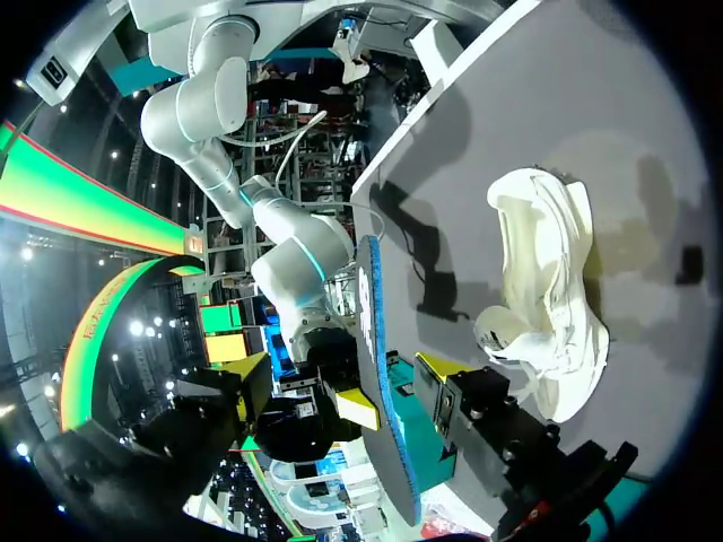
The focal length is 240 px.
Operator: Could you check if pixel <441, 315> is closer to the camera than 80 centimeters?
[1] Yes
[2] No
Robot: 1
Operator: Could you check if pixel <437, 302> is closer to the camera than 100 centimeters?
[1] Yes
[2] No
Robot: 1
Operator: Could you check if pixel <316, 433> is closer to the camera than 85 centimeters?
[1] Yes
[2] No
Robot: 2
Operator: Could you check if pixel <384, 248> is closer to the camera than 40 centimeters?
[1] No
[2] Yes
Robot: 1
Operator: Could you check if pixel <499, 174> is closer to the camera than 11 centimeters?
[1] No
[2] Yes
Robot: 1
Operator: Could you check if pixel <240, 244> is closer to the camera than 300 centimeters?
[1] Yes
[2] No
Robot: 1
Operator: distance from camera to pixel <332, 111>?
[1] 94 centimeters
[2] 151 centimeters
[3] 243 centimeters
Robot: 3
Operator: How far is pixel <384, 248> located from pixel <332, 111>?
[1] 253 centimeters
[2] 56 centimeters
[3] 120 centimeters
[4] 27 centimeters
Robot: 1
